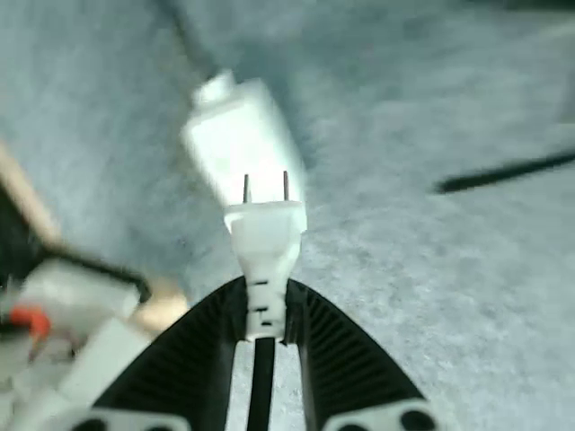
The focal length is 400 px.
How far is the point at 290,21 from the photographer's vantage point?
14.3 cm

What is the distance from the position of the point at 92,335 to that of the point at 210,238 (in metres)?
0.091

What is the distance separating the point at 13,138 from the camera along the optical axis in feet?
0.625

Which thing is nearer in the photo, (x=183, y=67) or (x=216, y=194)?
(x=183, y=67)

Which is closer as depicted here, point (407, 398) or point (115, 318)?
point (407, 398)

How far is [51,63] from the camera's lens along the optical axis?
0.548 feet

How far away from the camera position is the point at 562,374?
219mm

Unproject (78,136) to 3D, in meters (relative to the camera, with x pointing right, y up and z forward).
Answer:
(-0.099, 0.036, 0.184)

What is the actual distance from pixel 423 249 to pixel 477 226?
2.5cm

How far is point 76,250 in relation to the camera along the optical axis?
22.3 cm

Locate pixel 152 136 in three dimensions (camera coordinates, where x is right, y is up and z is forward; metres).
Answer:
(-0.064, 0.035, 0.178)

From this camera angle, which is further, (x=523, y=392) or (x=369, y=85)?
(x=523, y=392)

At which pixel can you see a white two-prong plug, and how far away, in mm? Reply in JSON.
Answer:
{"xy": [265, 229], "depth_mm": 123}

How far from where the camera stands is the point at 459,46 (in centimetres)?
13.9

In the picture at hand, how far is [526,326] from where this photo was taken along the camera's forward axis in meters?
0.203

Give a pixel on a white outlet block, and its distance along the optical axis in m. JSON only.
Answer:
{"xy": [238, 135], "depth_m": 0.159}

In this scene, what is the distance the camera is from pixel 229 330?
0.351ft

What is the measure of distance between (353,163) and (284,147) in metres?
0.030

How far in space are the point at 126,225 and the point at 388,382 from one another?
165mm
